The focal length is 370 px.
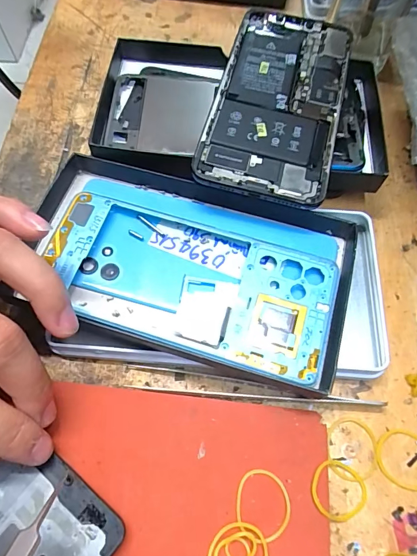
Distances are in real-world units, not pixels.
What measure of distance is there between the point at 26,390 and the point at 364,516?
0.17m

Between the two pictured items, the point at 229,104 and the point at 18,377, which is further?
the point at 229,104

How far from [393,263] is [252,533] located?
0.558 ft

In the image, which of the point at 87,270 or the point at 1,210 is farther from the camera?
the point at 87,270

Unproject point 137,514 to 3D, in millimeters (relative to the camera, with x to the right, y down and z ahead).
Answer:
(-33, 110, 168)

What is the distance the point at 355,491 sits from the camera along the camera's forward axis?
0.588 feet

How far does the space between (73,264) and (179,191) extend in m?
0.08

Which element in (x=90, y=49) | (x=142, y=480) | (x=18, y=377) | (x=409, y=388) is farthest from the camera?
(x=90, y=49)

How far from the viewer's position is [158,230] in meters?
0.22

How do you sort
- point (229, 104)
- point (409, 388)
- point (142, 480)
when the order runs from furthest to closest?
point (229, 104)
point (409, 388)
point (142, 480)

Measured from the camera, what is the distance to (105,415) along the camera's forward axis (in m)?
0.18

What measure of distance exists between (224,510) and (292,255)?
0.13 meters

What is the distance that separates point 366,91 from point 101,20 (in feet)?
0.74

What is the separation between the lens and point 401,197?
25.3cm

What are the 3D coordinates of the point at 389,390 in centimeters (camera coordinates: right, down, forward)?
(9.7, 6.0, 20.0)

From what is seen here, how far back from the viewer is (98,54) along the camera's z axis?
30.3 centimetres

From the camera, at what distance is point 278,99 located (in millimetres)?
230

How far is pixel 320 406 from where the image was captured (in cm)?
19.7

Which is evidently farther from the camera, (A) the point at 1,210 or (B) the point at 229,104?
(B) the point at 229,104

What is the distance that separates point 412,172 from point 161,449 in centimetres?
23.9

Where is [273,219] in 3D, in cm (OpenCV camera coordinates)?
(3.8, -3.4, 22.2)

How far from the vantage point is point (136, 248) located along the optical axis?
8.37 inches

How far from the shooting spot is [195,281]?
20.2cm
